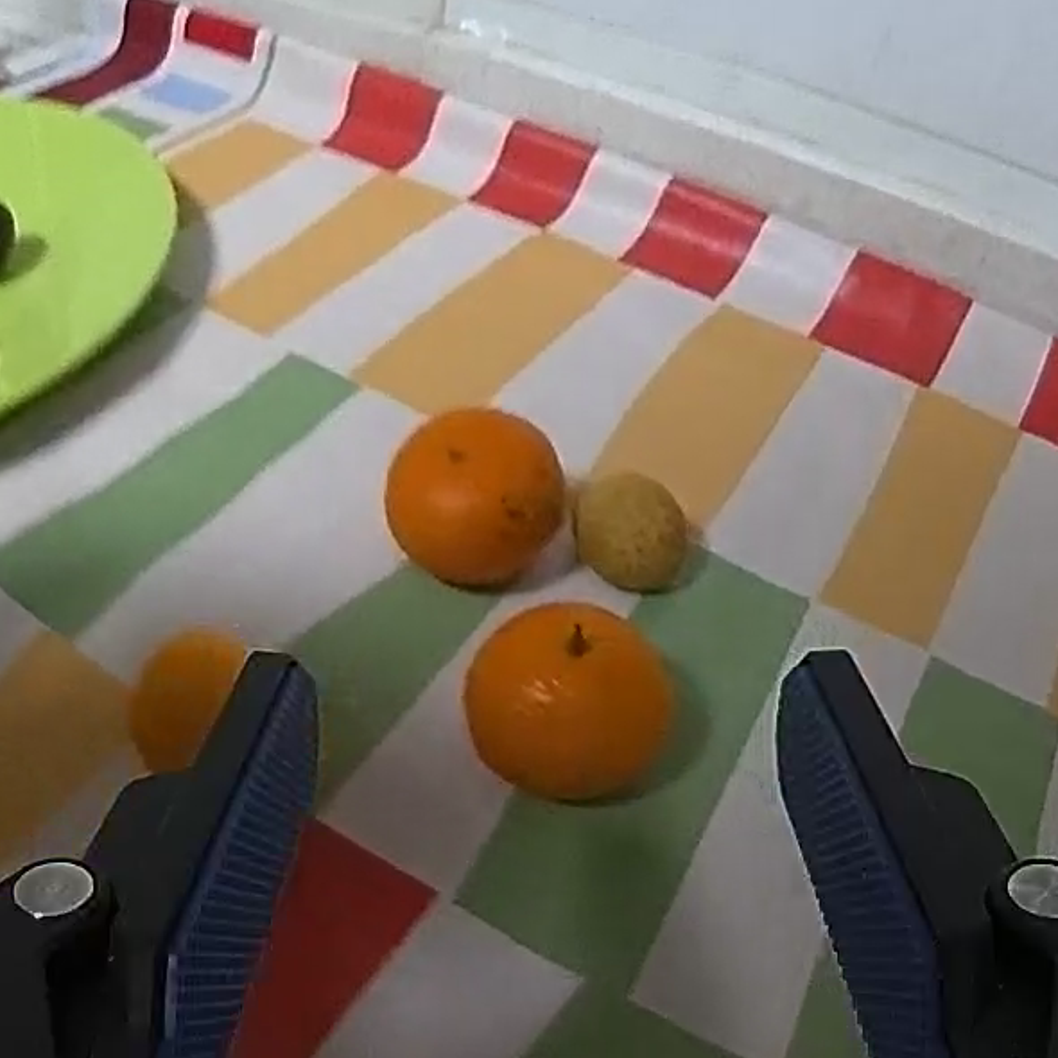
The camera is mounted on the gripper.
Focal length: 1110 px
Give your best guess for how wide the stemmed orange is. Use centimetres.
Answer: 4.2
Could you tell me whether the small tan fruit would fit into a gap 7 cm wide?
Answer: Yes.
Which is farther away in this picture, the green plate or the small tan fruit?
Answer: green plate
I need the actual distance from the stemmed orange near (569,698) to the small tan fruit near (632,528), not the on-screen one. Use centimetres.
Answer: 6.0
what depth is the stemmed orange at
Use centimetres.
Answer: 19.8
